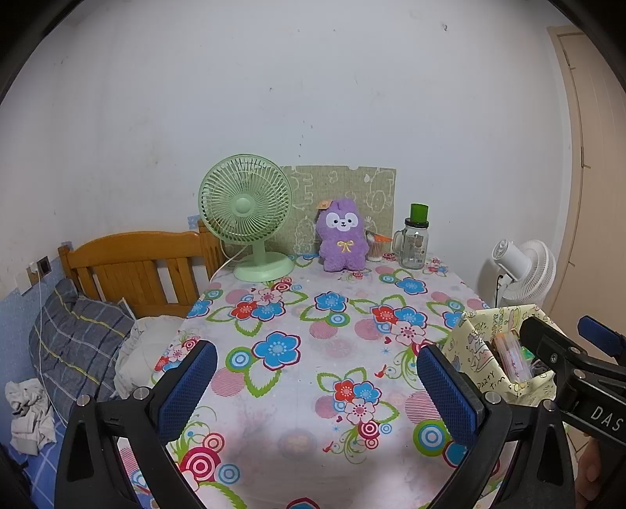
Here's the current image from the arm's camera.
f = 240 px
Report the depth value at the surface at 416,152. 65.4 centimetres
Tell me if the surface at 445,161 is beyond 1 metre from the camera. no
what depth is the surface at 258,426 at 25.9 centimetres
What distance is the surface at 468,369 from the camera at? 25.7 centimetres
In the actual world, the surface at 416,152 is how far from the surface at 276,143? 44.0 centimetres
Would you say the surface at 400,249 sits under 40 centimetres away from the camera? no
